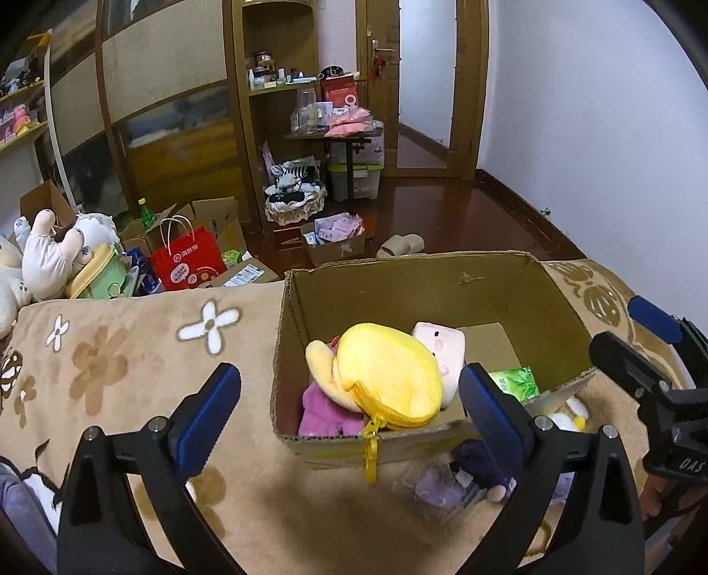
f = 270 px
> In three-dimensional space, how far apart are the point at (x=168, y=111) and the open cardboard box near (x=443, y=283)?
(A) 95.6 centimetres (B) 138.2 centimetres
B
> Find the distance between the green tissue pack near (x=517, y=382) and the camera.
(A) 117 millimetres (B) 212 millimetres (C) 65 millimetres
B
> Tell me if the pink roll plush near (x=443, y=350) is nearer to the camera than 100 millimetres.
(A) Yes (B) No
B
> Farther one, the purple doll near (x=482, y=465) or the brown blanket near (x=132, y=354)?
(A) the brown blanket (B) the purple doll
A
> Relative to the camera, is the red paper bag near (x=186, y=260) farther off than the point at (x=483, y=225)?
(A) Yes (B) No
B
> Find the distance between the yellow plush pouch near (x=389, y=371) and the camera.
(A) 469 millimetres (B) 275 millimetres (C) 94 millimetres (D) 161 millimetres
D
